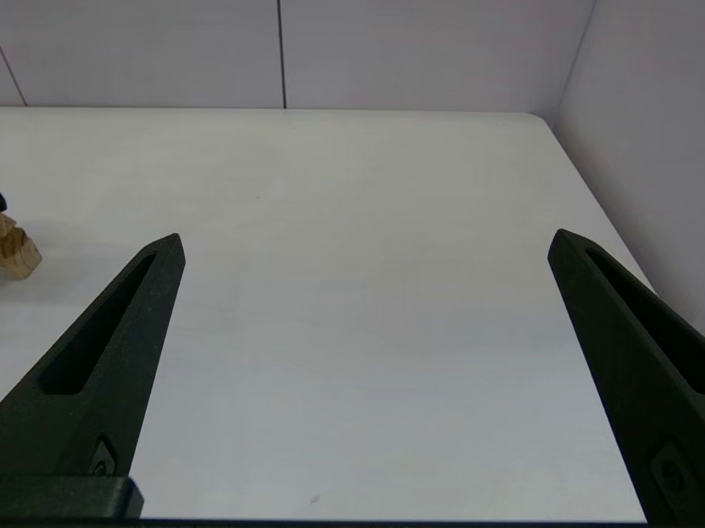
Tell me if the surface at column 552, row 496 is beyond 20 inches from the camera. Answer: no
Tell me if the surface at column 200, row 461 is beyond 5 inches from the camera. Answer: yes
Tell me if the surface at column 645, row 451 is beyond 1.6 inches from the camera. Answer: yes
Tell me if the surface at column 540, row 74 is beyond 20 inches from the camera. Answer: yes
